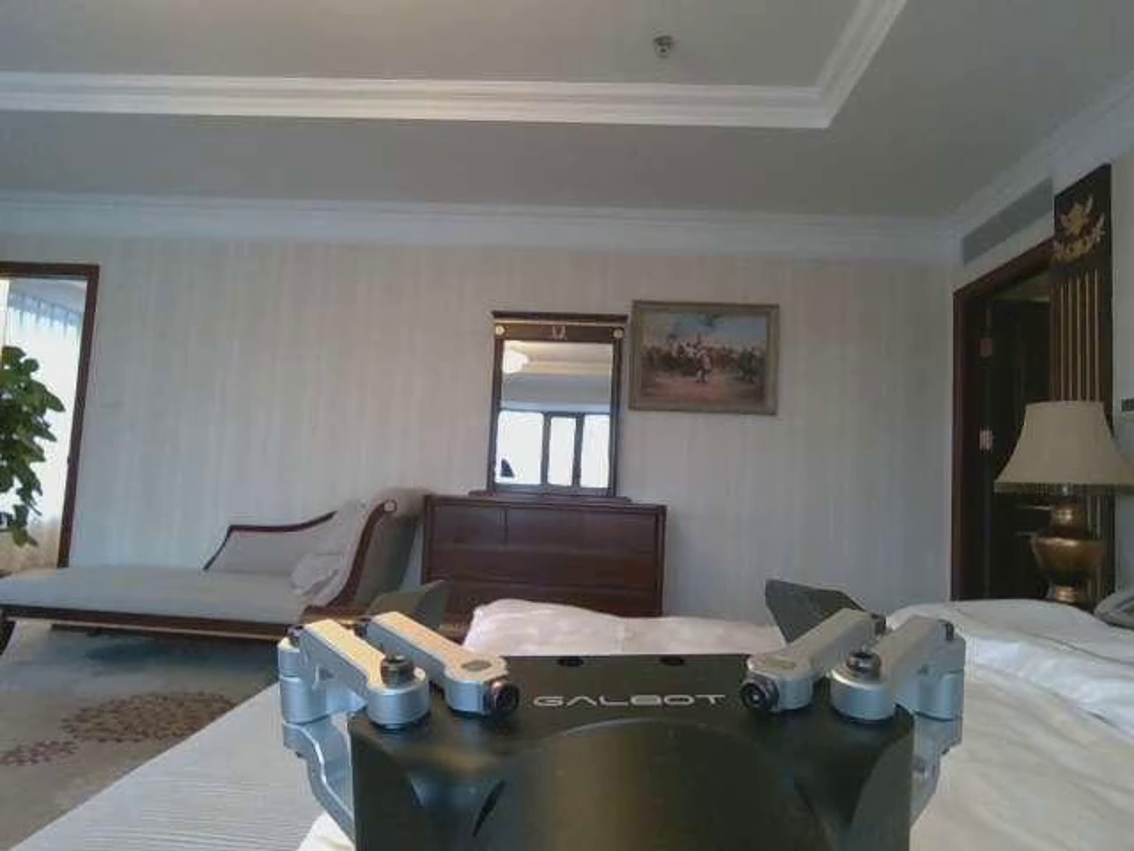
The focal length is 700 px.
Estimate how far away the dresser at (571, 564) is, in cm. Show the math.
Real size ≈ 113.4 cm
Endpoints: (422, 564), (661, 564)
Apparent size = 661 - 422 = 239 px
Distance = focal length · real size / apparent size = 700 · 113.4 / 239 = 332.1 cm
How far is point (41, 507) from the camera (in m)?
4.292
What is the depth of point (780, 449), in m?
3.759
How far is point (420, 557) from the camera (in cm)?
369.3
